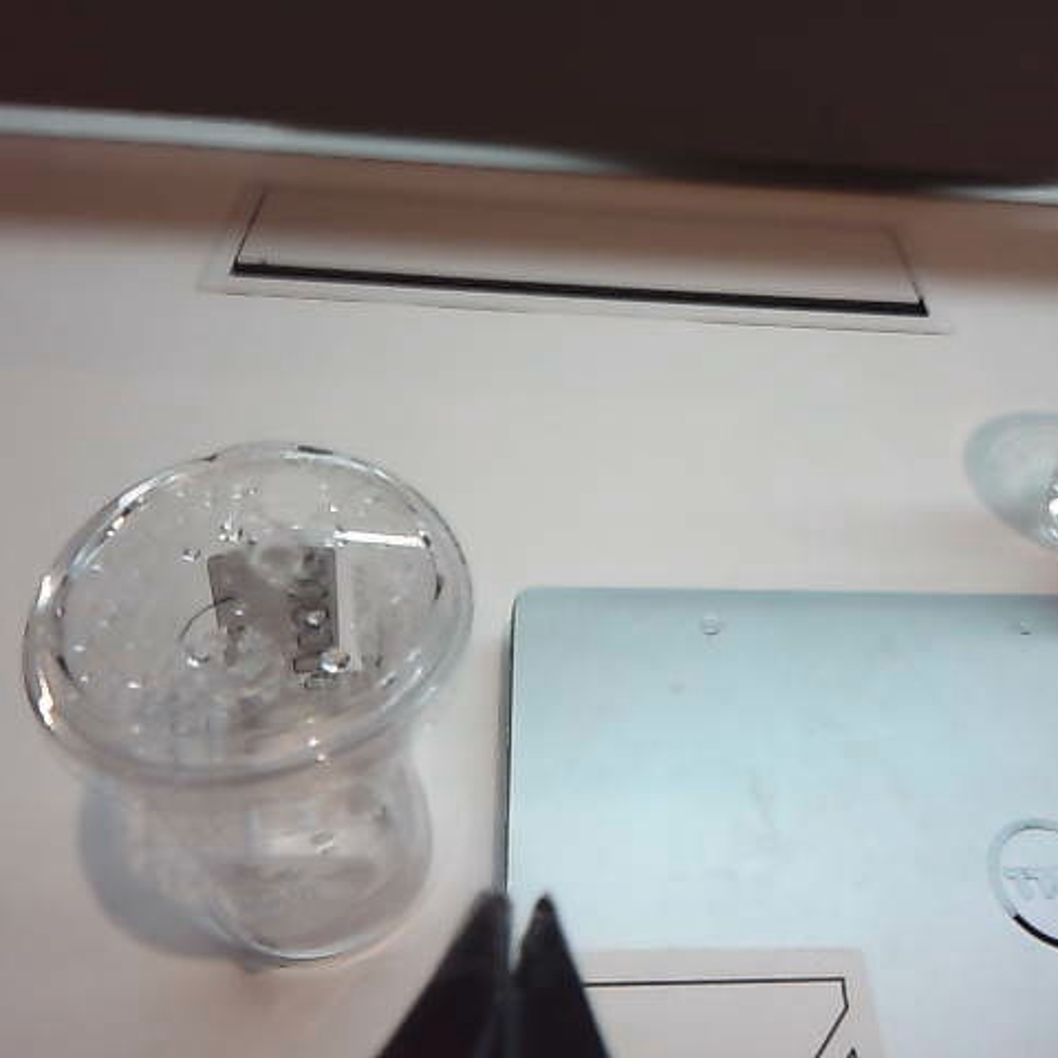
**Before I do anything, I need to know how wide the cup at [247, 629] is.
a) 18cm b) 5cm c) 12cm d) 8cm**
d

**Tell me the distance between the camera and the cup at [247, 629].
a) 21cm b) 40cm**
a

